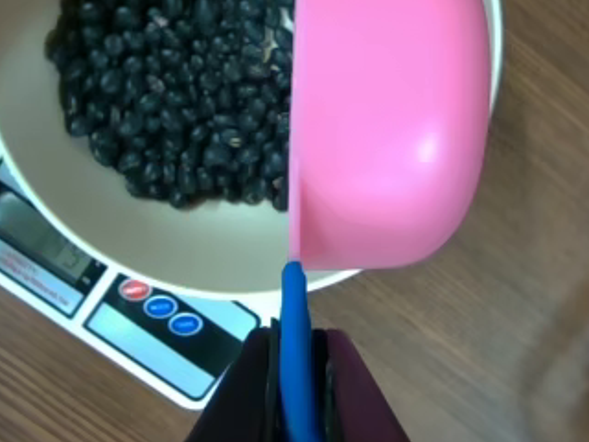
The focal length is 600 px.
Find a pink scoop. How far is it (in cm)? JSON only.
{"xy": [391, 78], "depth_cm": 10.5}
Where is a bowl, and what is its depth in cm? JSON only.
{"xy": [207, 251], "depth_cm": 22.1}
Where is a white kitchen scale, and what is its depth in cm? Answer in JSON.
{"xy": [170, 334], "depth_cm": 28.2}
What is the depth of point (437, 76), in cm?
10.6
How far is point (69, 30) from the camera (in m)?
0.225
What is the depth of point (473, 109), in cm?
10.9
